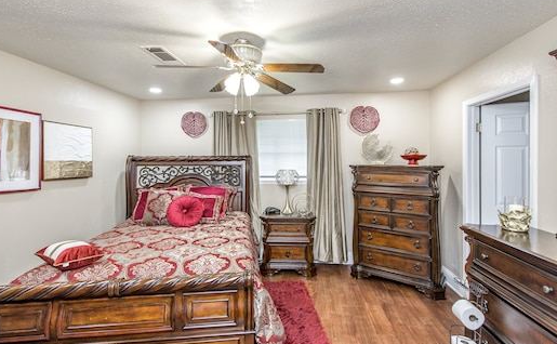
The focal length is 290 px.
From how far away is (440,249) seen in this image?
3455 mm

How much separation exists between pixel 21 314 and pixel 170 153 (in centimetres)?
298

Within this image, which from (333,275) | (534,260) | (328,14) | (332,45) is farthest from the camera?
(333,275)

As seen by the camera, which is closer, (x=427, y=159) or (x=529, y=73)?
(x=529, y=73)

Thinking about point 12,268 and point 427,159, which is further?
point 427,159

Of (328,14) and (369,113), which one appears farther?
(369,113)

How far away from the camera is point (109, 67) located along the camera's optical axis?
9.53 feet

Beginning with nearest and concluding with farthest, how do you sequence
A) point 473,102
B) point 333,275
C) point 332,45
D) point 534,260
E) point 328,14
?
1. point 534,260
2. point 328,14
3. point 332,45
4. point 473,102
5. point 333,275

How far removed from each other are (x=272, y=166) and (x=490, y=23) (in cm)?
304

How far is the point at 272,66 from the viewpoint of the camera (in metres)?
2.16

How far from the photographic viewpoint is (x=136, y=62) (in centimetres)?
275

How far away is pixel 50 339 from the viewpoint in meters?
1.75

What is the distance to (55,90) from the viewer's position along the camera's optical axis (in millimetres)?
2979

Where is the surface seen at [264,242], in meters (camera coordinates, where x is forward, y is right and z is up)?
(3.84, -0.18, -0.92)

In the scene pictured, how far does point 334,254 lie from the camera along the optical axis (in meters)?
4.08

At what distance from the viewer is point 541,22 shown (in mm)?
1946

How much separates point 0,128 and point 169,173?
6.08 ft

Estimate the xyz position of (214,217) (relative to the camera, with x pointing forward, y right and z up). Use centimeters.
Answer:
(329, -72, -51)

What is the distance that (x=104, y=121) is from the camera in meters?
3.71

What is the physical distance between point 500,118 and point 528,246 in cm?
187

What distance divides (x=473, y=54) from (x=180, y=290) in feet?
9.99

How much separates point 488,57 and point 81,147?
4.24 m

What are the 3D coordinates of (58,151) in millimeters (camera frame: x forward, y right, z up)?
(3004, -2249, 208)
